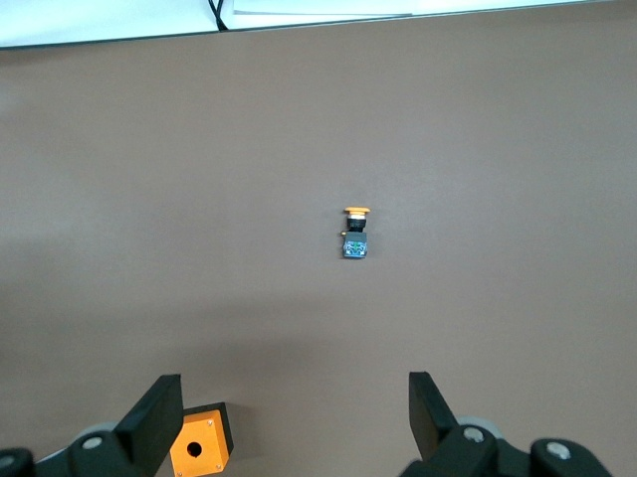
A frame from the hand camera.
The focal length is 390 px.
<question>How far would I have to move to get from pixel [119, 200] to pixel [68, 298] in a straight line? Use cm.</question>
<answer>18.1 cm.</answer>
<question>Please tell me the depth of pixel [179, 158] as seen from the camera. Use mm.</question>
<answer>619 mm.</answer>
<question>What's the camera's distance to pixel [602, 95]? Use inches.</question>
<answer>23.7 in.</answer>
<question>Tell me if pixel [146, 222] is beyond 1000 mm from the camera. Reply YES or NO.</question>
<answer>NO.</answer>
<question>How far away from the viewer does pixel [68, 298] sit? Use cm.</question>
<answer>61.9 cm.</answer>
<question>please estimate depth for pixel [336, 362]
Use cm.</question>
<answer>60.7 cm.</answer>
